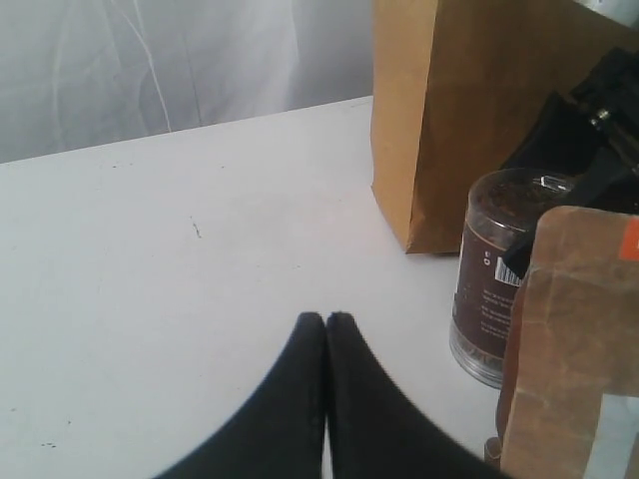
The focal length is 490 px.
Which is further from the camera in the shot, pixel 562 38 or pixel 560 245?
pixel 562 38

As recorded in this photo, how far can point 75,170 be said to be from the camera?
517 mm

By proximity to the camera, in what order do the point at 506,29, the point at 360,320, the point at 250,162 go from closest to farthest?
1. the point at 506,29
2. the point at 360,320
3. the point at 250,162

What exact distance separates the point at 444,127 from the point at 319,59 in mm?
552

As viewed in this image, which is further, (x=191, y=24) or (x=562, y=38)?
(x=191, y=24)

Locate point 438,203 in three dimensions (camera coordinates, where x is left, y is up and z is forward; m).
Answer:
(-0.082, 0.010, 0.333)

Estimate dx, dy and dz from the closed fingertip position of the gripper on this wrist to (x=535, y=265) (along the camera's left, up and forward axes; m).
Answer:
(-0.067, 0.016, 0.037)

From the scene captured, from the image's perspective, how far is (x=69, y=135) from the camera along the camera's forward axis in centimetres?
71.5

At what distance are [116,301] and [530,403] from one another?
295 mm

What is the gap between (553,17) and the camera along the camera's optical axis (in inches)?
10.49

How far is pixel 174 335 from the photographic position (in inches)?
13.22

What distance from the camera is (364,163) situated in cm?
48.8

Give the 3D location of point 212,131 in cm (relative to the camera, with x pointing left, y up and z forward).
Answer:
(12.2, 10.0, 57.0)

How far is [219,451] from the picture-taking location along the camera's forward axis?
0.212 feet

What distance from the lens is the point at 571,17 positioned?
10.54 inches

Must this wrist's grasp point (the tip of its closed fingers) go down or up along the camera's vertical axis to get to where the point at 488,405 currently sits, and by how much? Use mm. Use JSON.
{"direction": "down", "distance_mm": 72}

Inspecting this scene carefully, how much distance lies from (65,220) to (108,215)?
1.51 inches

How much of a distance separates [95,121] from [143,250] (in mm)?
401

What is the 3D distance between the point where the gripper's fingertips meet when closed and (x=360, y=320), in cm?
21.3

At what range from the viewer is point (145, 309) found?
0.36m

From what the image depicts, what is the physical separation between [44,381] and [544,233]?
0.30 metres

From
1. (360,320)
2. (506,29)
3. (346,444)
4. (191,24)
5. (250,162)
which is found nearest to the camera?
(346,444)

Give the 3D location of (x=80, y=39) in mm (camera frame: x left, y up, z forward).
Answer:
(318, 239, 667)

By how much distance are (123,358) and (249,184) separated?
20.2 cm

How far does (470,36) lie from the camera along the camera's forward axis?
269 millimetres

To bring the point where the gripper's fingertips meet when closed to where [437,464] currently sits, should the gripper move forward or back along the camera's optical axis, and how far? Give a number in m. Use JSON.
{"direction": "back", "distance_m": 0.059}
